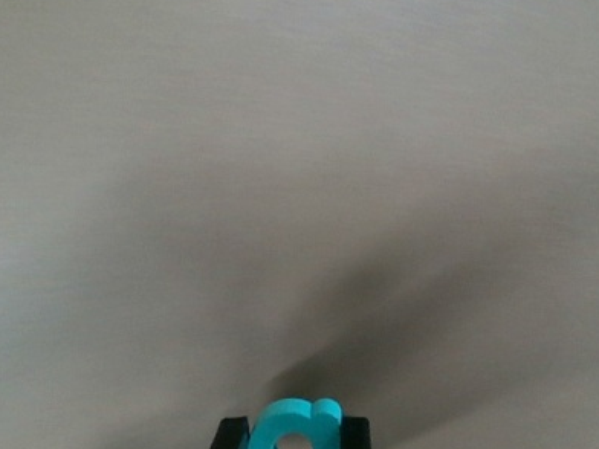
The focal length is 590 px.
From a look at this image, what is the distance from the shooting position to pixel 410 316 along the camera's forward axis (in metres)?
0.164

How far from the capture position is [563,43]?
14.6 centimetres

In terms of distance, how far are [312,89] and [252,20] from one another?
0.90 inches

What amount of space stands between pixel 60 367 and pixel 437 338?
0.109 meters

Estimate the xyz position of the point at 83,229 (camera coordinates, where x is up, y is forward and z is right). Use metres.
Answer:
(-0.001, 0.166, -0.059)

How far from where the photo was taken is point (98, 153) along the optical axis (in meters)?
0.161

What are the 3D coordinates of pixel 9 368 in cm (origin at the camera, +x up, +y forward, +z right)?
(-4.2, 17.7, -8.4)

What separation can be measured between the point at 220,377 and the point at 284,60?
9.1 cm

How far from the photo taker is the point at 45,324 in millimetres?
173

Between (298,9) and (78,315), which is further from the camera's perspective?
(78,315)

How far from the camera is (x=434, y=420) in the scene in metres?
0.170

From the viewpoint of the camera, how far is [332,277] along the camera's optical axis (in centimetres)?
16.3

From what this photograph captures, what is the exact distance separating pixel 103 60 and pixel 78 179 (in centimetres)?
3.2

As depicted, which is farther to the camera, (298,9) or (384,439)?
(384,439)

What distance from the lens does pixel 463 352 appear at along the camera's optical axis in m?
0.165

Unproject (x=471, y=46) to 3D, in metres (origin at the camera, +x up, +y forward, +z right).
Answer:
(0.045, 0.148, 0.044)

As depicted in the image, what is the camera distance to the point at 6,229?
168mm

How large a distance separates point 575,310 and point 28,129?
157mm

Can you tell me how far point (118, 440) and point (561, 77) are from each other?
16.1 centimetres

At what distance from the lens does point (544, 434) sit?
0.168 meters
